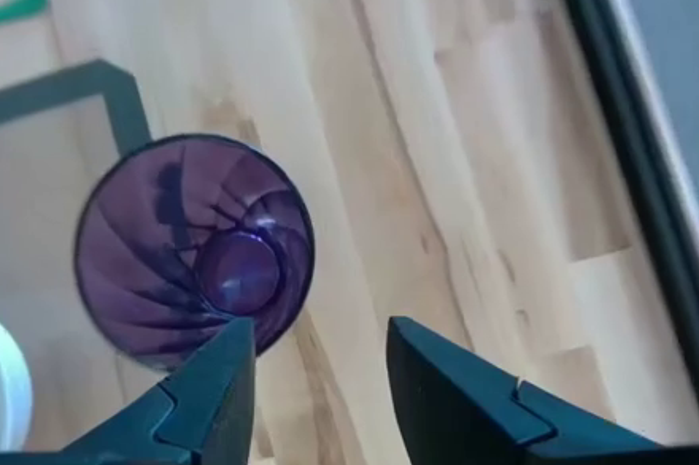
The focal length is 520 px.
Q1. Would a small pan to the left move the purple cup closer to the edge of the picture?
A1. no

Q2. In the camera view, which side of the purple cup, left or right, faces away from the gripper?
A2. left

